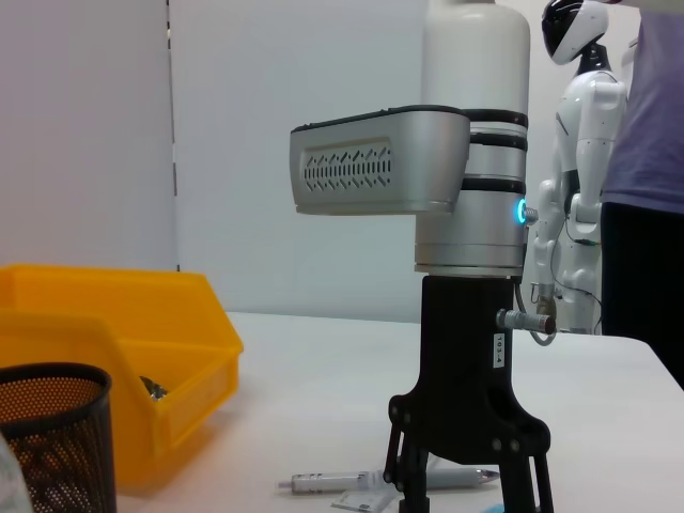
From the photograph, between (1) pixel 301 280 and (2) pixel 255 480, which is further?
(1) pixel 301 280

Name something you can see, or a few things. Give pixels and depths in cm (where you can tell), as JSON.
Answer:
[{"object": "pen holder", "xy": [53, 428], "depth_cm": 30.2}, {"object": "bin", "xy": [119, 341]}]

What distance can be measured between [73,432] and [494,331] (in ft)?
0.663

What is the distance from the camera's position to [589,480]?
0.444 metres

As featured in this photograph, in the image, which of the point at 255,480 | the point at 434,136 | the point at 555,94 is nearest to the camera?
the point at 434,136

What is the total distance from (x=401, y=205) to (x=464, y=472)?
0.233 meters

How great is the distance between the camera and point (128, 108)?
76.7 cm

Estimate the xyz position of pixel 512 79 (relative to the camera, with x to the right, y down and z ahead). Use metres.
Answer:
(0.081, -0.082, 0.301)

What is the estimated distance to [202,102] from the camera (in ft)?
2.780

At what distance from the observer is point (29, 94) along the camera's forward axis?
606mm

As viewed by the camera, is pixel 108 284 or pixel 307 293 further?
pixel 307 293

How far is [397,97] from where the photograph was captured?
2.641ft

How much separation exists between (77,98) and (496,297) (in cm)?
53.9

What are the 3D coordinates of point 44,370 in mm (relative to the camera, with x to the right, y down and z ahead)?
(-163, 63, 367)

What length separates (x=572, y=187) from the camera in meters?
1.970

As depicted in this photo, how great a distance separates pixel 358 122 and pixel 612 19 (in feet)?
8.071

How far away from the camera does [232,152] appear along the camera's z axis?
85.1 cm

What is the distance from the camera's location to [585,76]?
189.6cm
